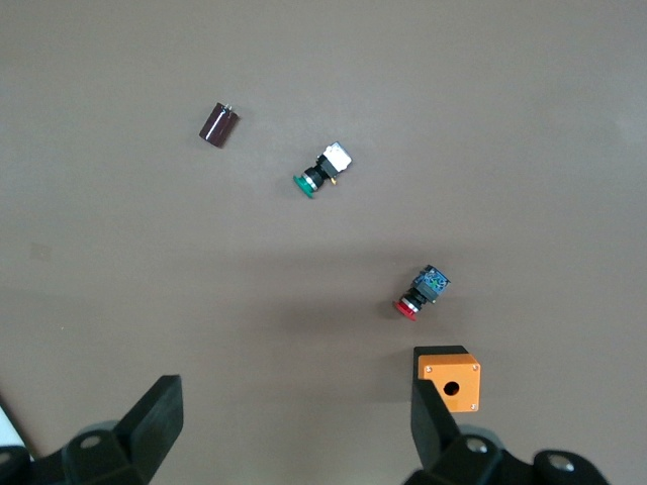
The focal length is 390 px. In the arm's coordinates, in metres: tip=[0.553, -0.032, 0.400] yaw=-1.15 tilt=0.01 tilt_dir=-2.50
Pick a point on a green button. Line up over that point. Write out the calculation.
Green button: at (324, 171)
Where the gripper would land: (315, 251)
Offset right in the image ≈ 0.014 m
Offset up in the image ≈ 0.112 m
Image right, in the arm's axes = (cos(yaw), sin(yaw)) = (cos(-1.15), sin(-1.15)) = (0.408, -0.913)
Image up, in the arm's axes = (-sin(yaw), cos(yaw)) = (0.913, 0.408)
Move = offset right × image right + offset up × image up = 0.014 × (0.408, -0.913) + 0.112 × (0.913, 0.408) = (0.108, 0.033) m
Goal = tip + move = (0.553, -0.032) + (0.108, 0.033) = (0.661, 0.001) m
Length of the move = √(0.108² + 0.033²) = 0.113 m
Lined up before the move (within 0.02 m)? 0.113 ≥ 0.02, so no
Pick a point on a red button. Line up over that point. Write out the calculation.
Red button: at (420, 293)
Where the gripper would land: (315, 251)
Offset right in the image ≈ 0.147 m
Offset up in the image ≈ -0.059 m
Image right, in the arm's axes = (cos(yaw), sin(yaw)) = (cos(-1.15), sin(-1.15)) = (0.408, -0.913)
Image up, in the arm's axes = (-sin(yaw), cos(yaw)) = (0.913, 0.408)
Move = offset right × image right + offset up × image up = 0.147 × (0.408, -0.913) + (-0.059) × (0.913, 0.408) = (0.006, -0.158) m
Goal = tip + move = (0.553, -0.032) + (0.006, -0.158) = (0.559, -0.190) m
Length of the move = √(0.006² + (-0.158)²) = 0.158 m
Lined up before the move (within 0.02 m)? 0.158 ≥ 0.02, so no
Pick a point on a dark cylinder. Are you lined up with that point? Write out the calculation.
Dark cylinder: at (218, 124)
Where the gripper would land: (315, 251)
Offset right in the image ≈ -0.123 m
Offset up in the image ≈ 0.174 m
Image right, in the arm's axes = (cos(yaw), sin(yaw)) = (cos(-1.15), sin(-1.15)) = (0.408, -0.913)
Image up, in the arm's axes = (-sin(yaw), cos(yaw)) = (0.913, 0.408)
Move = offset right × image right + offset up × image up = -0.123 × (0.408, -0.913) + 0.174 × (0.913, 0.408) = (0.109, 0.183) m
Goal = tip + move = (0.553, -0.032) + (0.109, 0.183) = (0.662, 0.151) m
Length of the move = √(0.109² + 0.183²) = 0.213 m
Lined up (within 0.02 m)? 0.213 ≥ 0.02, so no
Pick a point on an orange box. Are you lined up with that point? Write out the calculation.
Orange box: at (448, 379)
Where the gripper would land: (315, 251)
Offset right in the image ≈ 0.179 m
Offset up in the image ≈ -0.171 m
Image right, in the arm's axes = (cos(yaw), sin(yaw)) = (cos(-1.15), sin(-1.15)) = (0.408, -0.913)
Image up, in the arm's axes = (-sin(yaw), cos(yaw)) = (0.913, 0.408)
Move = offset right × image right + offset up × image up = 0.179 × (0.408, -0.913) + (-0.171) × (0.913, 0.408) = (-0.083, -0.233) m
Goal = tip + move = (0.553, -0.032) + (-0.083, -0.233) = (0.470, -0.265) m
Length of the move = √((-0.083)² + (-0.233)²) = 0.247 m
Lined up (within 0.02 m)? 0.247 ≥ 0.02, so no
